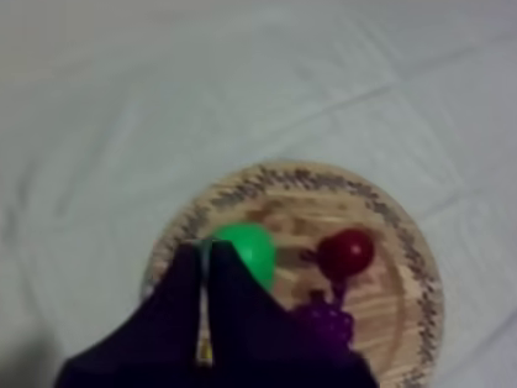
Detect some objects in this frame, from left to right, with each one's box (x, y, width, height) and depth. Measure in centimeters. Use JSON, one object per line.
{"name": "round wooden plate", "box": [143, 162, 300, 226], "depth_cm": 46.8}
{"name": "green plastic ball", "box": [213, 222, 63, 68], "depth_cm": 43.2}
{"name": "purple toy grapes", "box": [291, 288, 63, 67], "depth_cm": 40.6}
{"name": "red toy fruit", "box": [315, 229, 60, 53], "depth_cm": 45.2}

